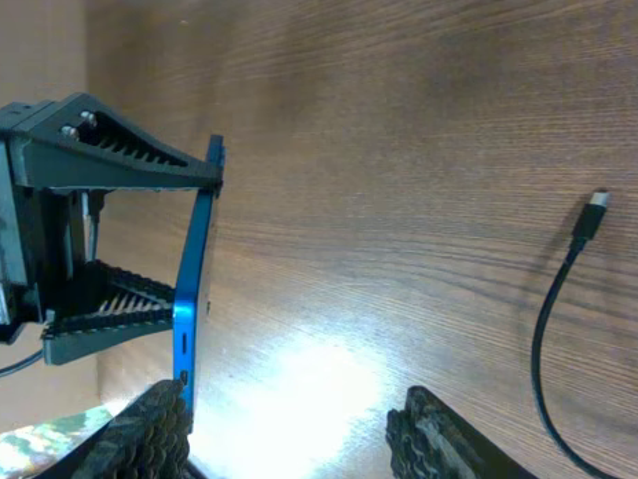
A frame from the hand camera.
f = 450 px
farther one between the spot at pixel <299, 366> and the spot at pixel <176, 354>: The spot at pixel <299, 366>.
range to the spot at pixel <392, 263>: 13.1 inches.
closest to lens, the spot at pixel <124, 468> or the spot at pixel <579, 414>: The spot at pixel <124, 468>.
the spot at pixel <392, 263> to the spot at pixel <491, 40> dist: 6.2 inches.
